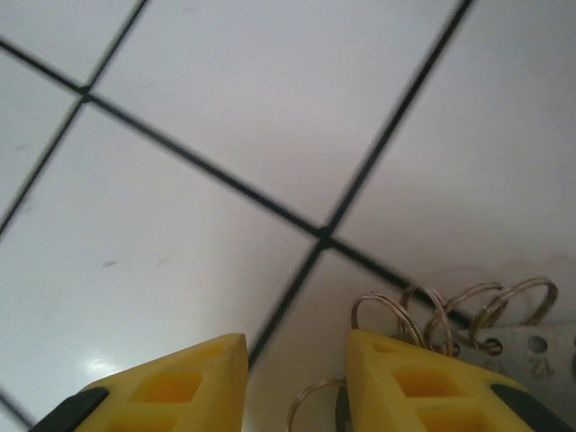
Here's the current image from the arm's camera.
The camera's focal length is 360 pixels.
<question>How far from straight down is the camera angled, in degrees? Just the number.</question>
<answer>14</answer>
